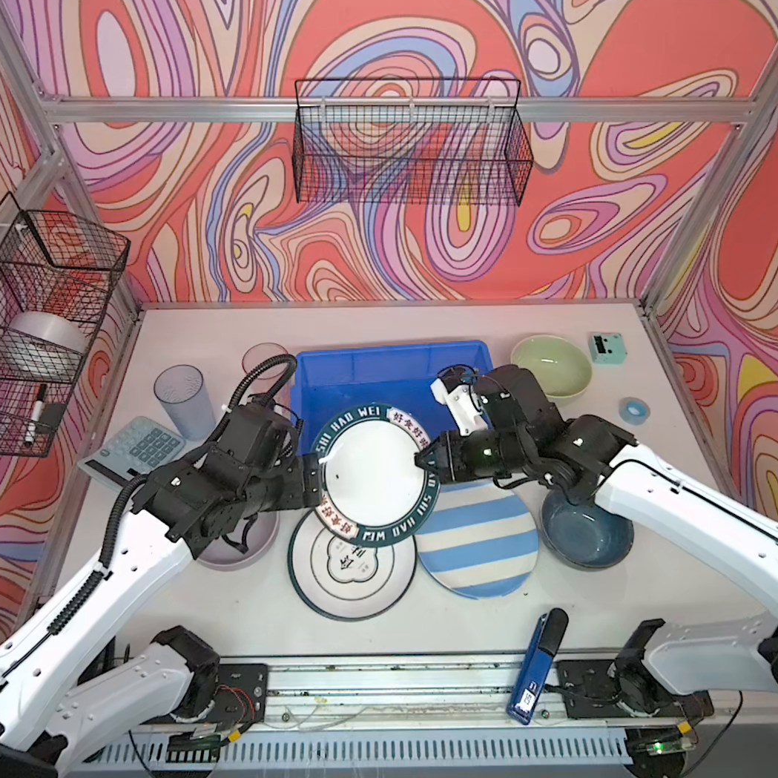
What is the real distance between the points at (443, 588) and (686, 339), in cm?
76.4
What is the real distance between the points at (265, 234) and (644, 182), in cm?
77.0
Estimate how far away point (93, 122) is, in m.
0.951
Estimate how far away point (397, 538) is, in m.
0.734
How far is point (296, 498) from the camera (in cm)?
66.9
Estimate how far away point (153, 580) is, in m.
0.472
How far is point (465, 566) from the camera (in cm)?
86.6
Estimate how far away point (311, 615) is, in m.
0.792
